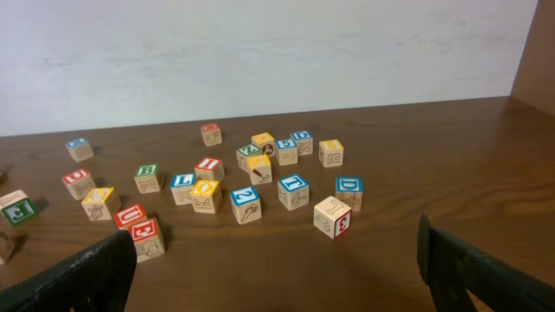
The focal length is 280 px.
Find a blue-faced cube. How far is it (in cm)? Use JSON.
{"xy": [291, 185], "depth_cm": 35.0}
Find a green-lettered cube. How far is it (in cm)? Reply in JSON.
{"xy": [18, 208], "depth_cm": 36.0}
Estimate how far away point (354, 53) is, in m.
0.568
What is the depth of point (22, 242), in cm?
33.7
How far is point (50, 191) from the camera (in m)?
0.422
